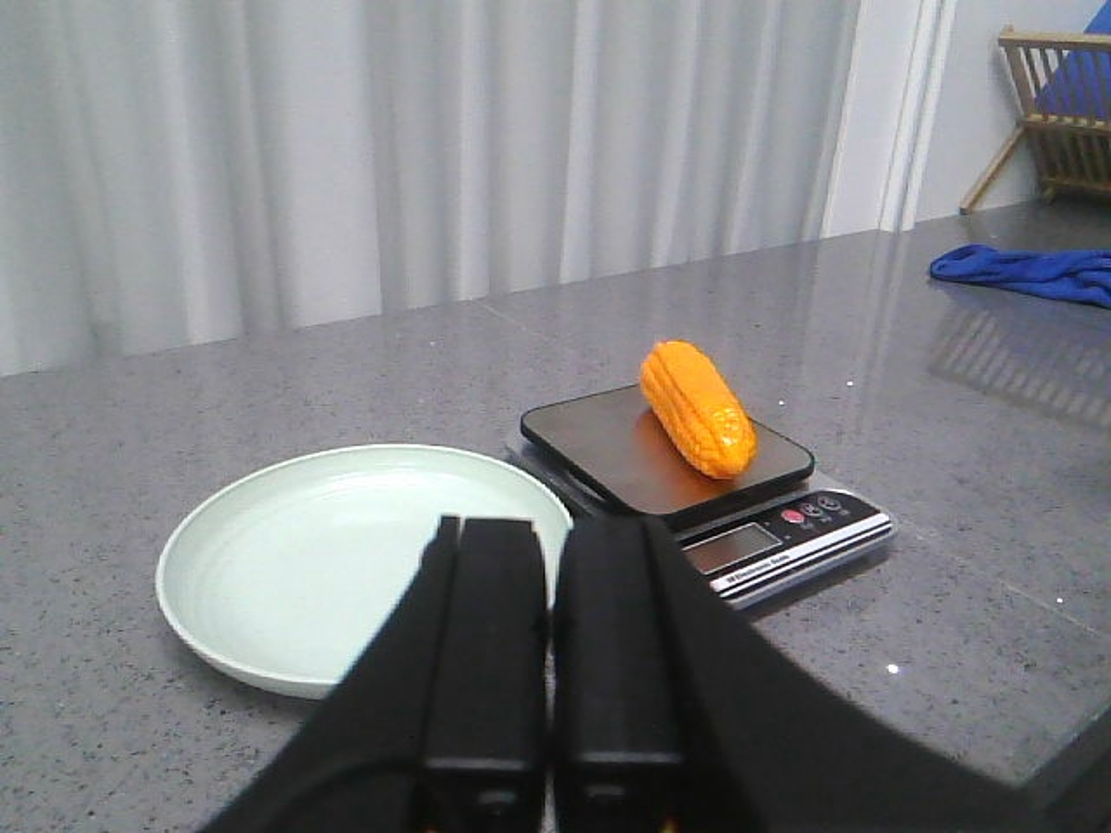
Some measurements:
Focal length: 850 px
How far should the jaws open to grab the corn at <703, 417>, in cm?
Approximately 4.3 centimetres.
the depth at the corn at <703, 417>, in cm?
About 46.1 centimetres from the camera.
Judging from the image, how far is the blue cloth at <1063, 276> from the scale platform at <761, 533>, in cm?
About 70.6 centimetres.
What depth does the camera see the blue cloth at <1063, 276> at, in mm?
Maybe 955 millimetres.
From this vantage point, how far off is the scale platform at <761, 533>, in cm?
Its depth is about 45.1 centimetres.
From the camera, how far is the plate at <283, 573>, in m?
Close to 0.433 metres.
